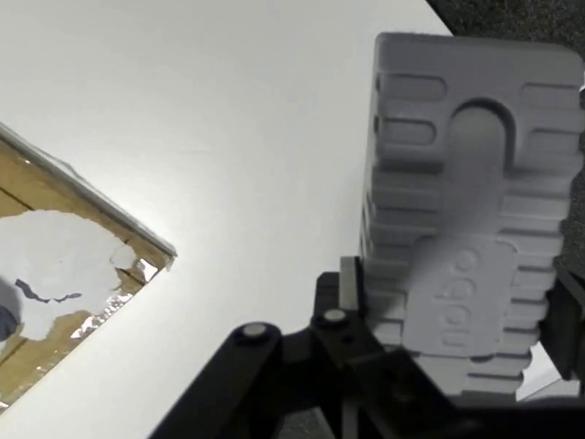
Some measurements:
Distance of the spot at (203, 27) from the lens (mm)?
Somewhere near 240 mm.
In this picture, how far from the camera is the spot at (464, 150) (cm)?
It's 13.4 cm away.
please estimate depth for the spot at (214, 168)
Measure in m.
It's about 0.276 m away.
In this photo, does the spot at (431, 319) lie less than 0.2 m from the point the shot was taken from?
Yes.
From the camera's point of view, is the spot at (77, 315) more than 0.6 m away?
No.
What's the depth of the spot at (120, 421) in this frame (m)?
Roughly 0.386 m.
